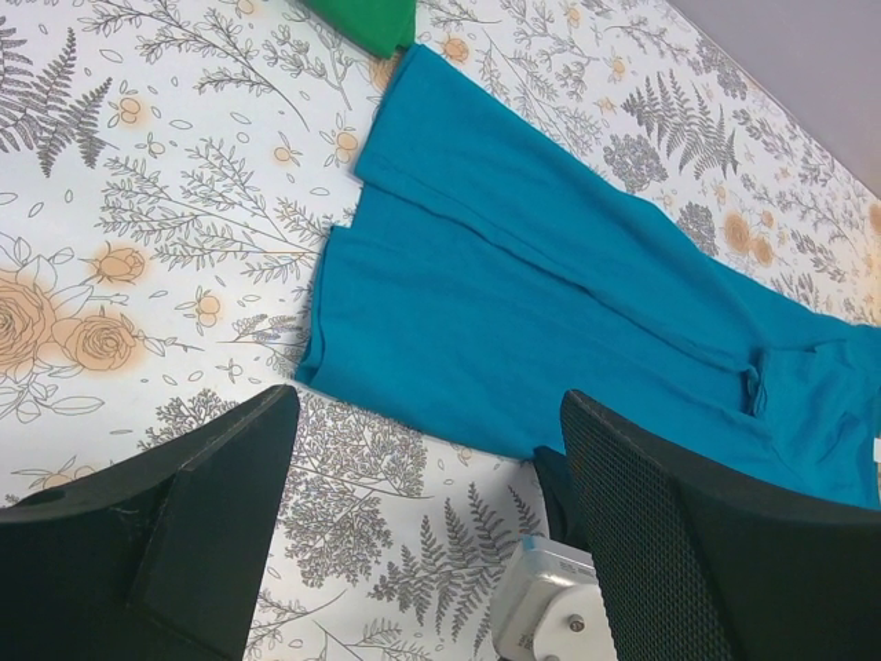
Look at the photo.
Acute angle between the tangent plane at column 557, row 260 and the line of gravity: 88°
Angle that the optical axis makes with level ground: 60°
